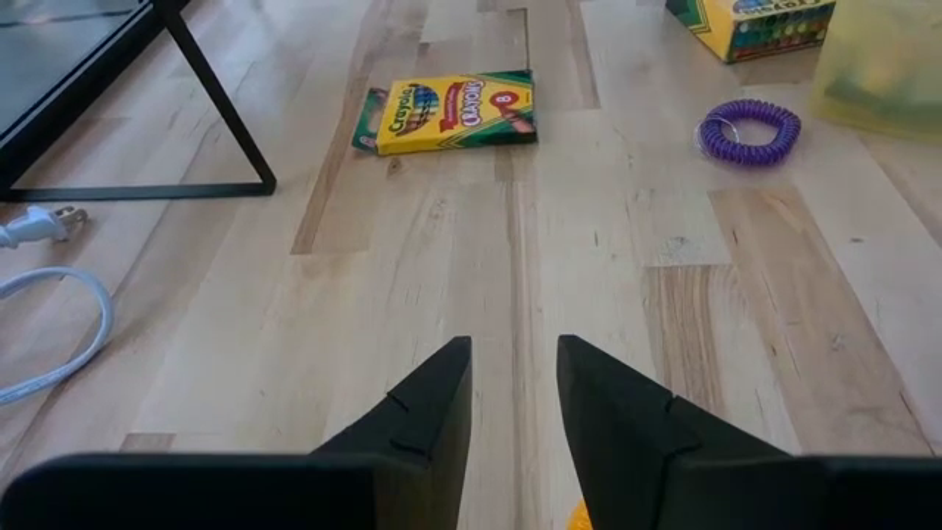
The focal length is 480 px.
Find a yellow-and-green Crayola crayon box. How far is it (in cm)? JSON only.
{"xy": [457, 111], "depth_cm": 29.9}
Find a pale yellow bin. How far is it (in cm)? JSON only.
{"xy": [877, 78], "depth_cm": 23.1}
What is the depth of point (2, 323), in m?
0.249
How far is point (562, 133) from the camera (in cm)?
28.9
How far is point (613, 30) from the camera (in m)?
0.360
